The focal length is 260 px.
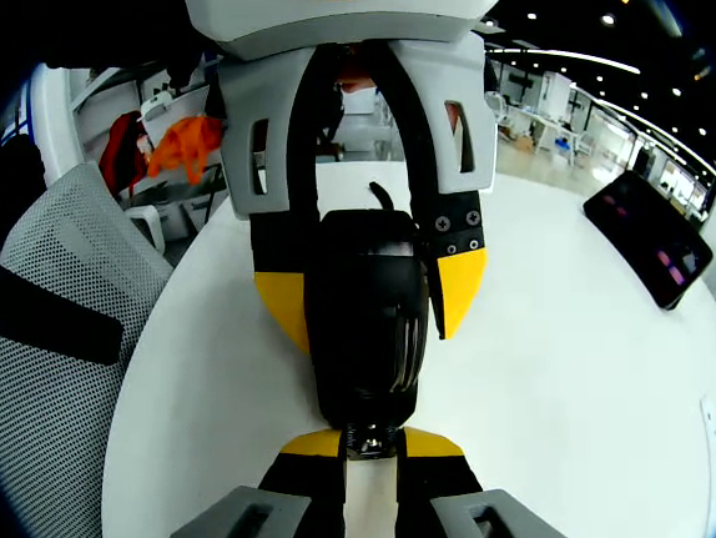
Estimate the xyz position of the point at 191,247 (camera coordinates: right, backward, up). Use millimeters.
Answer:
(-191, -261, 29)

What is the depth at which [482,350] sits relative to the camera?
0.156 m

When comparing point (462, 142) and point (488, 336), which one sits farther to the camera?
point (488, 336)

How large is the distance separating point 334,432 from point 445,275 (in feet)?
0.263

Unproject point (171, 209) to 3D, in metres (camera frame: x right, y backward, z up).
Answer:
(-1.025, -1.169, 0.357)

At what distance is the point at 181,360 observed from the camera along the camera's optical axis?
0.155m

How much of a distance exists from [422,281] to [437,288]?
0.064 ft

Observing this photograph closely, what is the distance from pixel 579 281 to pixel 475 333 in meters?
0.152

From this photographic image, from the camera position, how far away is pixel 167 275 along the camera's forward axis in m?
0.228

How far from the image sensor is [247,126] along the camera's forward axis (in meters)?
0.082

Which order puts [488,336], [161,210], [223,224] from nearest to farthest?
[488,336], [223,224], [161,210]

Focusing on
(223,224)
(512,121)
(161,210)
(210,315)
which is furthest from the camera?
(512,121)

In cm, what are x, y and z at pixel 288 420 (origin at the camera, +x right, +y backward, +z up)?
(-4.0, -12.8, -8.4)

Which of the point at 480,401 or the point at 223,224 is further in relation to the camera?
the point at 223,224

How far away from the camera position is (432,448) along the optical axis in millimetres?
76

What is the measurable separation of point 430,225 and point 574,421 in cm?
16.0

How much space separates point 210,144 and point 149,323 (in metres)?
0.906

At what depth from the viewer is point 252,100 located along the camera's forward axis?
7.8 centimetres

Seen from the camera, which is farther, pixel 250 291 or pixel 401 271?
pixel 250 291

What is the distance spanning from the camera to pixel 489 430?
0.116 metres

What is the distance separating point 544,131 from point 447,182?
406.7 centimetres

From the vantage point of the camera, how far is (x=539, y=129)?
2685 mm

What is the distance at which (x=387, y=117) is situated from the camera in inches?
38.44
